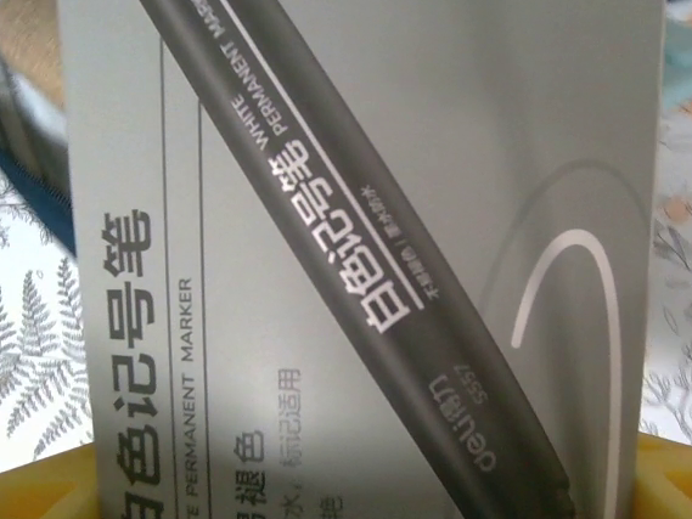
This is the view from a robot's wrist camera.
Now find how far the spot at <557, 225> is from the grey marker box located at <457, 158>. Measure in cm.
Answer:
That's roughly 1.6 cm.
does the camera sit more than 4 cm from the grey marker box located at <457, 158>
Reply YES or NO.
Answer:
YES.
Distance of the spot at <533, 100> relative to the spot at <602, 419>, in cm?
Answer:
The distance is about 4.6 cm.
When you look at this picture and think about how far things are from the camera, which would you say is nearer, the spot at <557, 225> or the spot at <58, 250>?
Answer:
The spot at <557, 225>, by the look of it.
